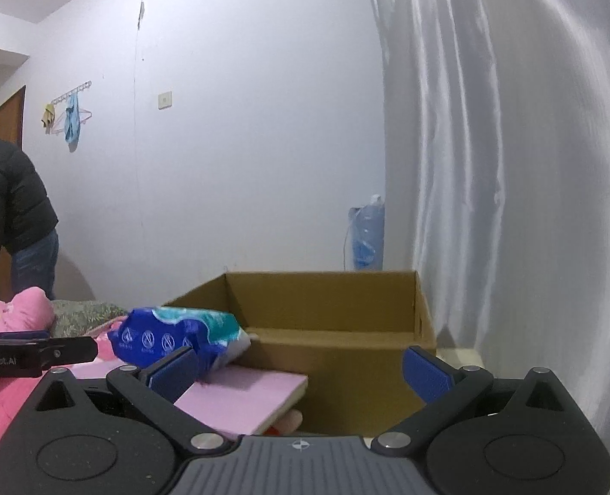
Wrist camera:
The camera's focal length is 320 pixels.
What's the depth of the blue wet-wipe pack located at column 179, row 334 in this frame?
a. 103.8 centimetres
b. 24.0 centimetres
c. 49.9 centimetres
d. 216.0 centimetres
b.
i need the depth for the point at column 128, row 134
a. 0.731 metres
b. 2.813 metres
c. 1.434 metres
c.
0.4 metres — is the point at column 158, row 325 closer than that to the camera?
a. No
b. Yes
b.
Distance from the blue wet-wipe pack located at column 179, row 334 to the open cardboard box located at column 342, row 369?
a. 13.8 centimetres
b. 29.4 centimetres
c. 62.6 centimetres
a.
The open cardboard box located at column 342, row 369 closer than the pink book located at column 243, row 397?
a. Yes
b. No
b.
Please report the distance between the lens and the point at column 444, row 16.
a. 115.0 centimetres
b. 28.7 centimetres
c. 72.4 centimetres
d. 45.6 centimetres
d.
